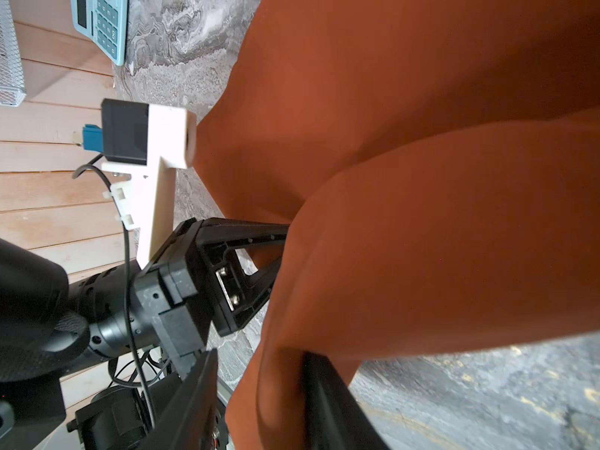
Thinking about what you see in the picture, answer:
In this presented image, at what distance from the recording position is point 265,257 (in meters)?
0.177

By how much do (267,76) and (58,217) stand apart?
20.46 inches

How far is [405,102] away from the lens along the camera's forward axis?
13.3cm

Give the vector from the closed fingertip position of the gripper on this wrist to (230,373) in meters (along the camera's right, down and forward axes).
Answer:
(-0.075, 0.122, 0.211)

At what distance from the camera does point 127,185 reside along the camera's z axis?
0.445 feet

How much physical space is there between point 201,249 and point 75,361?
107 mm

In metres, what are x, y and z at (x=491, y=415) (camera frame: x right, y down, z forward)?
(0.094, 0.088, 0.140)

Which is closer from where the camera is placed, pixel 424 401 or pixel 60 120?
pixel 424 401

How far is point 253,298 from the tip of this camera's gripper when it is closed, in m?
0.064

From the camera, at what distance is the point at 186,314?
0.384 feet

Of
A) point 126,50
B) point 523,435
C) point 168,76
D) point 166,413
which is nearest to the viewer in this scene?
point 166,413

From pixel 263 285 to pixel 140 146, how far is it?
4.12 inches

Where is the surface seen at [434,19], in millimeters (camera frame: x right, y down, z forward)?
(58, -85, 120)

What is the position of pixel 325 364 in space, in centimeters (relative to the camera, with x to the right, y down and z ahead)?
(0.7, 3.8, 7.6)

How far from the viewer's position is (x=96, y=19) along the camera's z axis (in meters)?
0.351

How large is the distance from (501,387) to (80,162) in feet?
2.106

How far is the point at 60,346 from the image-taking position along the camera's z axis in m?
0.127

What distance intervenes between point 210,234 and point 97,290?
7.4 centimetres

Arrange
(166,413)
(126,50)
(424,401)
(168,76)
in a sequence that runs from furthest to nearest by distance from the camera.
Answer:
(126,50)
(168,76)
(424,401)
(166,413)

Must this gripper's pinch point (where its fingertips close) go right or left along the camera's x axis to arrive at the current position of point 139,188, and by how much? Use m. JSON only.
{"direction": "left", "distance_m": 0.079}

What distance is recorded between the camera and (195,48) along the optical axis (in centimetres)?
24.3

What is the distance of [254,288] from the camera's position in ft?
0.523

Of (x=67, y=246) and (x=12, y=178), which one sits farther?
(x=67, y=246)

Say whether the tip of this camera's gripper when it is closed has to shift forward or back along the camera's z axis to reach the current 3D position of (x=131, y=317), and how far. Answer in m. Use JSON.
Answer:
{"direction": "forward", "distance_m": 0.041}

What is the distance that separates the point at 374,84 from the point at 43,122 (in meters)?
0.571

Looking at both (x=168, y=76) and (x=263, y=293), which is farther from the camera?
(x=168, y=76)

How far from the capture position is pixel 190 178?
29.2 cm
